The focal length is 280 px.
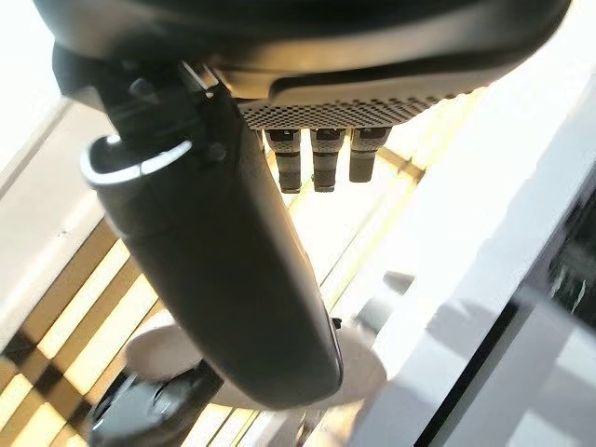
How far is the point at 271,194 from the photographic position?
68 mm

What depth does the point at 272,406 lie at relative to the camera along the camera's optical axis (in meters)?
0.097

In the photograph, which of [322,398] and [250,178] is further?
[322,398]

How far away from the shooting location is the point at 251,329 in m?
0.076

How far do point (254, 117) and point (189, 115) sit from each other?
2.9 centimetres

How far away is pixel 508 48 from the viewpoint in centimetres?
4.9

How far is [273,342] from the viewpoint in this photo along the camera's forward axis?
8.1 centimetres

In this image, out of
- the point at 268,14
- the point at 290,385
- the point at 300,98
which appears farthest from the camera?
the point at 290,385

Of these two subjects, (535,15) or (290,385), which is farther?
(290,385)

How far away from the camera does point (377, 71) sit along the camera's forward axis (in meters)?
0.054

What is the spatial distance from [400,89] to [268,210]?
40mm

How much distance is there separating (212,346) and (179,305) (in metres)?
0.017

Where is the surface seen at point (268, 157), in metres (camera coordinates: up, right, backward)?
(0.047, -0.016, -0.175)

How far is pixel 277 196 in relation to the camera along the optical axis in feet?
0.231

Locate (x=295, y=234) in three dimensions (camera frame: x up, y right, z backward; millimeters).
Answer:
(0, 0, -78)

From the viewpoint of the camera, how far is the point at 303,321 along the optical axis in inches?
3.25

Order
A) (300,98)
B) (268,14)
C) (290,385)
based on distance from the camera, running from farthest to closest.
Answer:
(290,385), (300,98), (268,14)

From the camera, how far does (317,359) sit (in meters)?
0.092

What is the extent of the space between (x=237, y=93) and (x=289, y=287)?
0.159 feet

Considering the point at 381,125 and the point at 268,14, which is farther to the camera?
the point at 381,125

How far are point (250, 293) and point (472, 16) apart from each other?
70mm

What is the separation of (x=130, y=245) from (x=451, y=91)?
3.07 inches

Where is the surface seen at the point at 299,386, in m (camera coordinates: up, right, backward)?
(-0.052, 0.002, -0.094)
